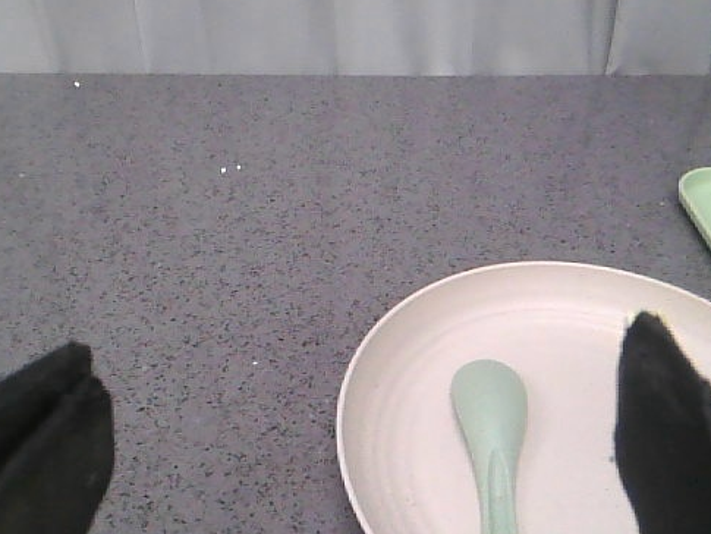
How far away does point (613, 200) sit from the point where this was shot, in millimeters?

about 508 millimeters

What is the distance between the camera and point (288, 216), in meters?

about 0.499 meters

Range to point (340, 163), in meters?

about 0.555 meters

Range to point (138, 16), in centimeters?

about 66.1 centimeters

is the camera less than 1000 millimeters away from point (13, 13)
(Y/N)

Y

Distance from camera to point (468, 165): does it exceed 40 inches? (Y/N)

N

